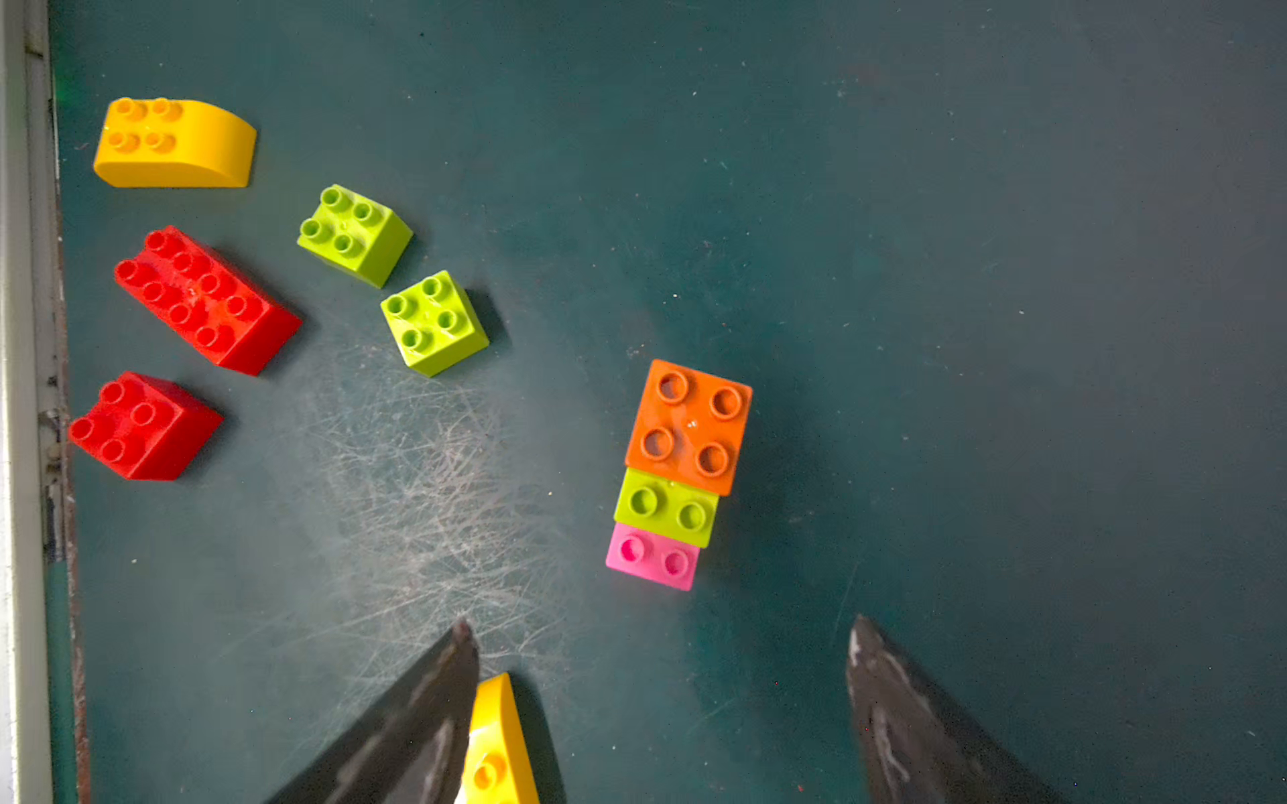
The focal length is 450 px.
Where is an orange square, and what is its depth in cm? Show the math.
Location: (690, 425)
Edges: (675, 481), (706, 374)
Apparent size = √((706 - 675)² + (481 - 374)²) = 111 px
Physical size ≈ 3.2 cm
Distance from the camera = focal length × physical size / apparent size = 450 × 3.2 / 111 = 13.0 cm
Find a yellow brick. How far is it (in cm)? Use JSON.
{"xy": [167, 143], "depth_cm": 21.9}
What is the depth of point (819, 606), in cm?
20.2
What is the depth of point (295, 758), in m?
0.185
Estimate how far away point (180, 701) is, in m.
0.188
